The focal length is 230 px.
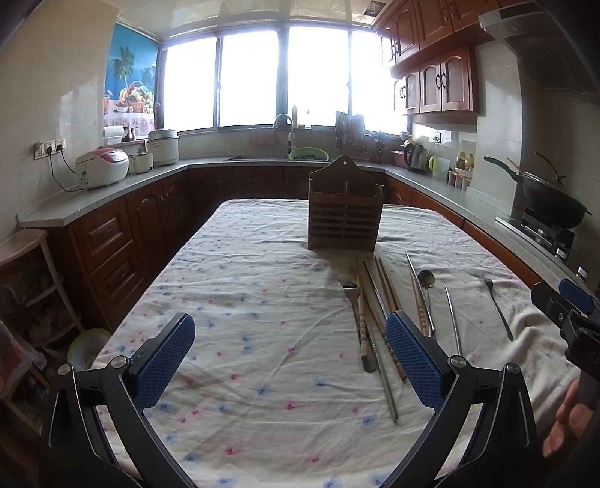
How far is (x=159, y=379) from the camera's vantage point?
0.222 feet

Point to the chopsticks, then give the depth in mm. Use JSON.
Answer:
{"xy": [361, 313], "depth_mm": 293}

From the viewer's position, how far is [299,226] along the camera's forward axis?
0.571m

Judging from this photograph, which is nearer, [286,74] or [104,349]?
[104,349]

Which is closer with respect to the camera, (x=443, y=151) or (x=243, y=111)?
(x=443, y=151)

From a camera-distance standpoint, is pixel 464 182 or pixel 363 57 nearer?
pixel 464 182

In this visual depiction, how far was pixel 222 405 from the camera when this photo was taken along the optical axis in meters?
0.173

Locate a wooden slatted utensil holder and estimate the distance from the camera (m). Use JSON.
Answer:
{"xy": [345, 210], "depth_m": 0.426}

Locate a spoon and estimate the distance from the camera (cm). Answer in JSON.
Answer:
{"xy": [425, 279], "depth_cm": 34.9}

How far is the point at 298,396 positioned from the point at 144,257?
1.218 meters

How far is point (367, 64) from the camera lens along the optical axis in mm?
1697

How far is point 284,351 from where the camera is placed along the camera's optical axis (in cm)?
23.9

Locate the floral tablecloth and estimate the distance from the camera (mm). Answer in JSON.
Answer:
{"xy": [244, 318], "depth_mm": 286}

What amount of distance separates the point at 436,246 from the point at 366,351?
387 mm

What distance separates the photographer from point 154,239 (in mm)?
1208

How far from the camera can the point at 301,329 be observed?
0.272 meters

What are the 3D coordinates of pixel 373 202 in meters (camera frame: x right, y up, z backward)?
(0.162, 0.084, -0.416)

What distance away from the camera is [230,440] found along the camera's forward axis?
14.2 centimetres

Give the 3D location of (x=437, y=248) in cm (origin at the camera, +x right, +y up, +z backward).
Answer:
(35.8, -0.5, -47.7)

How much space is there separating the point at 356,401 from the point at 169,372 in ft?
0.599

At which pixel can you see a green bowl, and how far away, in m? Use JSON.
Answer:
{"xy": [307, 152], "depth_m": 1.769}

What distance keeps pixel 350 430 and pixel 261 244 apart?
38.0cm
